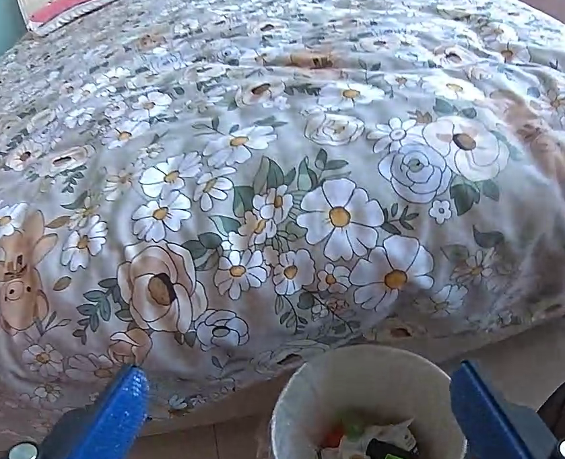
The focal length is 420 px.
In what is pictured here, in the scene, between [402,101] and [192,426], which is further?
[192,426]

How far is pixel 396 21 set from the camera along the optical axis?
2.198 feet

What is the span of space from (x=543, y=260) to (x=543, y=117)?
0.604ft

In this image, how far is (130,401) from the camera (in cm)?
10.2

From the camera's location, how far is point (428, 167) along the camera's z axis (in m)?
0.370

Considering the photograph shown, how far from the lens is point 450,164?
1.213ft

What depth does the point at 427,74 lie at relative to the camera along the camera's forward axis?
1.629ft

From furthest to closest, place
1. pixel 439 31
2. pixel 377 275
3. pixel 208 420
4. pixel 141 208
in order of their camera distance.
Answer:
pixel 208 420
pixel 439 31
pixel 141 208
pixel 377 275

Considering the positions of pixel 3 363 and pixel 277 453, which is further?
pixel 277 453

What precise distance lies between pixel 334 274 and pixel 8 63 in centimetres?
180.6

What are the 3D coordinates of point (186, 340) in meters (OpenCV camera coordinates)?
(-0.093, 0.106, 0.378)

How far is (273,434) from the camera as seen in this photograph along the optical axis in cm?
46.6

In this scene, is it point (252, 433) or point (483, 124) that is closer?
point (483, 124)

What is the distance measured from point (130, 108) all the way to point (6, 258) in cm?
31.8

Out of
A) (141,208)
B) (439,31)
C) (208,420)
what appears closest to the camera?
(141,208)

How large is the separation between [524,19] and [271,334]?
2.423 ft

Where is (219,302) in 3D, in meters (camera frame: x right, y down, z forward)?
(-0.058, 0.067, 0.376)

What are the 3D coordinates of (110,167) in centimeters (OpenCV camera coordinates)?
(-21.8, -8.0, 48.7)

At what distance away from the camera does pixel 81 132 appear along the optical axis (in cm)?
59.7

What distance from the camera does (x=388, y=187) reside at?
371 millimetres

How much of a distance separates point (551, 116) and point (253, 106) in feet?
1.275

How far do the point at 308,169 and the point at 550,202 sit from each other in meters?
0.251

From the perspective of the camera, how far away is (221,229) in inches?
14.94
